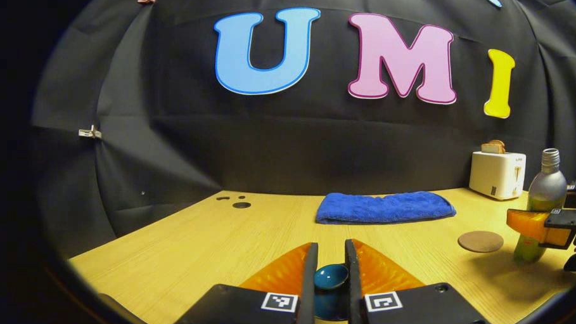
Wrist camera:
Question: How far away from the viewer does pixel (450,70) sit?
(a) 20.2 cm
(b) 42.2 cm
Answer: (b) 42.2 cm

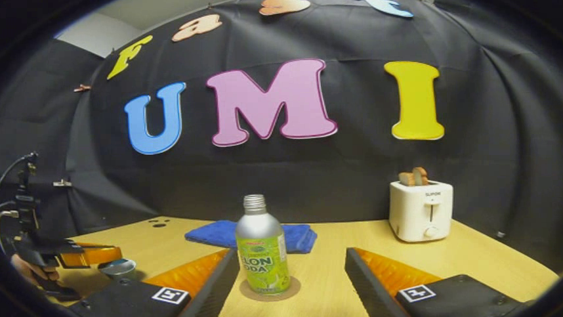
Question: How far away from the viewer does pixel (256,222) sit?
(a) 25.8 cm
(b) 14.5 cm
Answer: (a) 25.8 cm

